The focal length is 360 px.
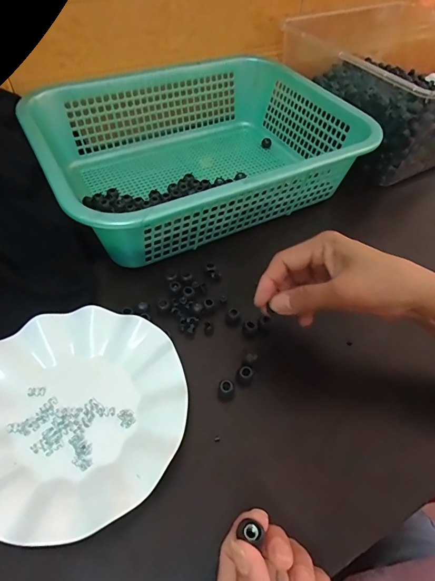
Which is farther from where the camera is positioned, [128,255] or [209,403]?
[128,255]

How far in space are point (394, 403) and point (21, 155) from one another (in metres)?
0.478

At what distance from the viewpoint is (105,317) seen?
35.4 centimetres

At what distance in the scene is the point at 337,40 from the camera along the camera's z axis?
675mm

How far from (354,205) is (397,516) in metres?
0.391

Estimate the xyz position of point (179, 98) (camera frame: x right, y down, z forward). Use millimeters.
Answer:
(-58, -292, 555)

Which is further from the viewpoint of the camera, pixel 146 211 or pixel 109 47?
pixel 109 47

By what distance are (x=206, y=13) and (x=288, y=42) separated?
0.436ft

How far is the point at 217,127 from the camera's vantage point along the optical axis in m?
0.604

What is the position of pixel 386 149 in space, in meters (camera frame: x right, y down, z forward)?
(0.234, -0.195, 0.506)

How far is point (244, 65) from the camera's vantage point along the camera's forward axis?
0.565 metres

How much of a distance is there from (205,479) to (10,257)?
26.9 centimetres

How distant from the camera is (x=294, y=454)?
303 mm

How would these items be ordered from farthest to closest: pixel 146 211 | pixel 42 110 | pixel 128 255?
pixel 42 110
pixel 128 255
pixel 146 211

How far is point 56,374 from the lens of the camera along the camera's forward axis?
12.99 inches

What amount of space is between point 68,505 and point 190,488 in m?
0.090

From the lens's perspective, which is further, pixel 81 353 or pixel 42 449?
pixel 81 353

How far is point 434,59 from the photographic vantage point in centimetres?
95.5

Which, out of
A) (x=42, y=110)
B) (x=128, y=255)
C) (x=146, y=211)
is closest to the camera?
(x=146, y=211)

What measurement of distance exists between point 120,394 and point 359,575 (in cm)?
29.2

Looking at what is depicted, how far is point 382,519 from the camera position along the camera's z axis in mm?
278

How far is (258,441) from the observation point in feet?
1.014

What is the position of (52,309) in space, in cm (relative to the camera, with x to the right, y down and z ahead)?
(-16.2, 1.8, 35.9)
